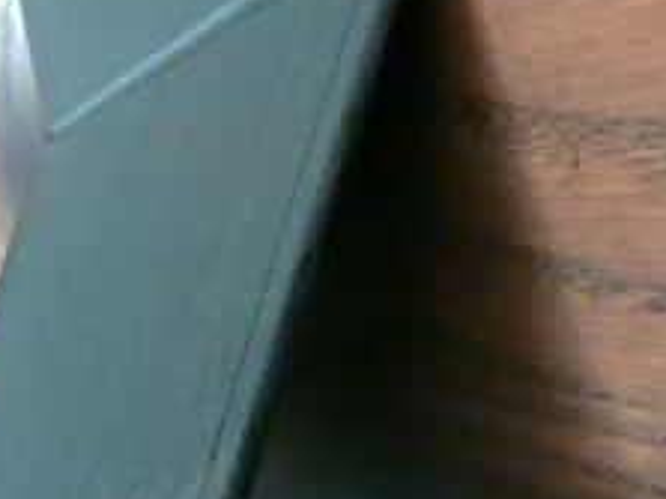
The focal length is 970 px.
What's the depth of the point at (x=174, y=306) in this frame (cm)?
around 11.8 cm
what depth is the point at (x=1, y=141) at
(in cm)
around 36.6 cm
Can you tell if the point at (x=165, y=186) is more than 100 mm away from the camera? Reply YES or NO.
YES
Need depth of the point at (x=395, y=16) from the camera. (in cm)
around 10.6 cm
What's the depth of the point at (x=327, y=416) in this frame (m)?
around 0.141 m
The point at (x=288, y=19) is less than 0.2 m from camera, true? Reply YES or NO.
YES
